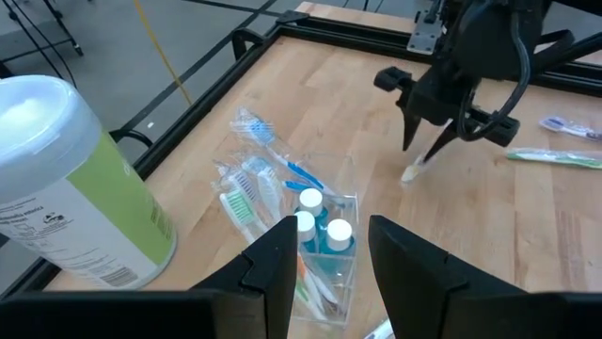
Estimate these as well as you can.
- the white cap at (340, 227) grasp width: 2.1 centimetres.
